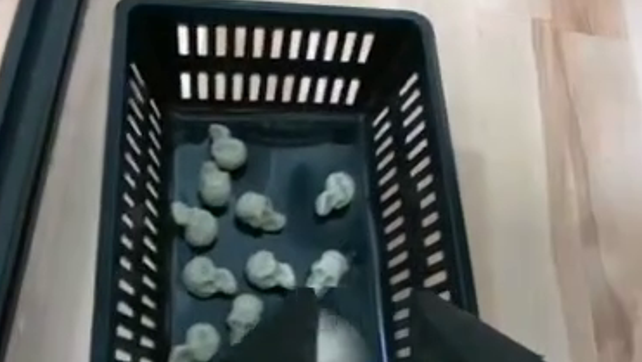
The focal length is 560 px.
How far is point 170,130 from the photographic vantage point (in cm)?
22.8

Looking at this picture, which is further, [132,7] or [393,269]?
[393,269]

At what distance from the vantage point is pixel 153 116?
0.213 m

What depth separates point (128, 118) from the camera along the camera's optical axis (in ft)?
0.604

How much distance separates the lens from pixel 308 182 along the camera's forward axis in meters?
0.231

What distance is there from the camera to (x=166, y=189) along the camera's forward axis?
21.7 centimetres

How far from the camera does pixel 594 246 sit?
0.248 meters

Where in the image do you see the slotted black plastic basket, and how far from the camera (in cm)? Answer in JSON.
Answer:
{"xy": [146, 175], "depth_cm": 19.9}

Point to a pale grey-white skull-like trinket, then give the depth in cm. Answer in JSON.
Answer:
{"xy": [340, 354], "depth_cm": 20.7}

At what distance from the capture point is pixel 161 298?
0.653 ft

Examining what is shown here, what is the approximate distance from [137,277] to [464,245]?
106 mm

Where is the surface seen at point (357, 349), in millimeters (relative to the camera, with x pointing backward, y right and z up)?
(-209, 14, -64)

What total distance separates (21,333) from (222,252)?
0.076 m

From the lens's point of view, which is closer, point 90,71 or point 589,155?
point 90,71

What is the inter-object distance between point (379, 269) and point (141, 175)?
0.317ft

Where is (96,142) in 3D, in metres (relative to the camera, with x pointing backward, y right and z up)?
(-0.227, -0.091, 0.015)

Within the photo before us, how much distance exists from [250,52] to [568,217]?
157mm

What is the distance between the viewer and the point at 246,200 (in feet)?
0.703

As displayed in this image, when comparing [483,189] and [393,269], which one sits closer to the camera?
[393,269]
